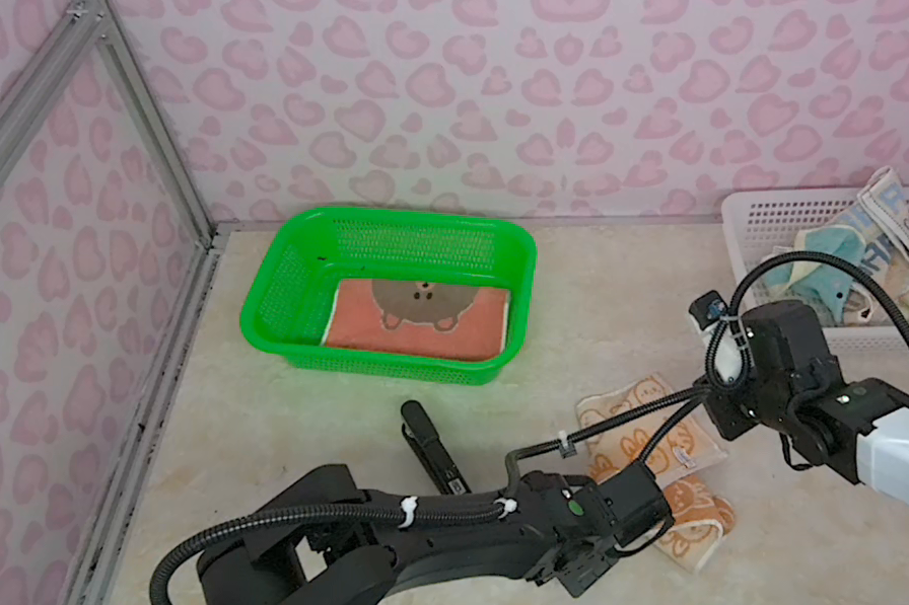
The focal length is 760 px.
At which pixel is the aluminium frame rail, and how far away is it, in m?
(89, 22), 0.915 m
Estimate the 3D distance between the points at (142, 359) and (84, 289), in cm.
17.5
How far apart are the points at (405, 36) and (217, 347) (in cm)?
51.2
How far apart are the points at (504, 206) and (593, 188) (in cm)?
14.9
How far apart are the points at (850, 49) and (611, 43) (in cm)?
32.6
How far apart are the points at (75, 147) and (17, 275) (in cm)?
19.3
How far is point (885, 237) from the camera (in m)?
1.083
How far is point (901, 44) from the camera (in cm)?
102.7
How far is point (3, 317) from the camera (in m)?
0.829
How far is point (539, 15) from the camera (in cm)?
99.9
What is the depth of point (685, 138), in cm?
114.4
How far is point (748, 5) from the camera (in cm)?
98.9
